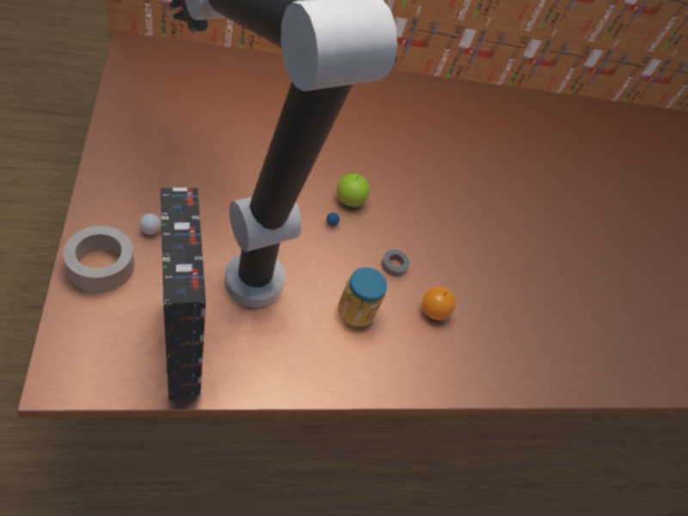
What is the distance between the camera and the ball at (150, 224), in cm? Digits only.
107.5
What is the distance between the camera and the box at (182, 291), in cm? Digits only.
70.5
What is the distance between the camera and the spot at pixel (2, 478), in cm? Digits only.
137.8
